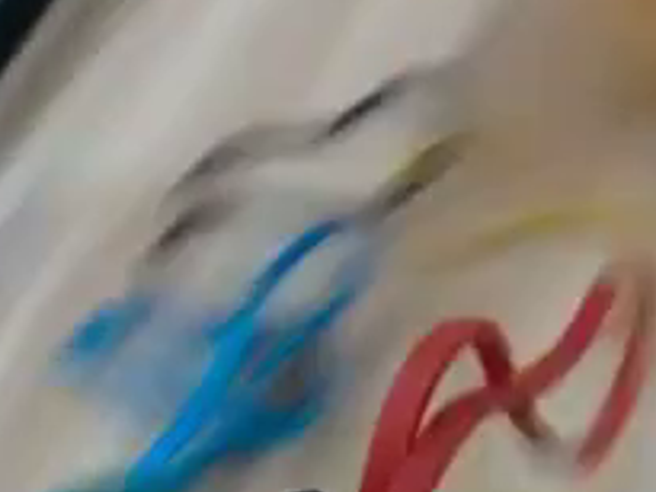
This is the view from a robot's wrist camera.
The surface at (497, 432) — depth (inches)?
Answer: 9.7 in
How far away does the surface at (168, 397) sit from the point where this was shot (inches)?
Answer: 10.5 in
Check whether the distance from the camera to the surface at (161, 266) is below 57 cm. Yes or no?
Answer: Yes
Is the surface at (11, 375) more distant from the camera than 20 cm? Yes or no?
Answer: Yes
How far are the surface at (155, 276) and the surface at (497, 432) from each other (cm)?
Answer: 10.2 cm
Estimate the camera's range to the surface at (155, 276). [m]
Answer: 0.284 m
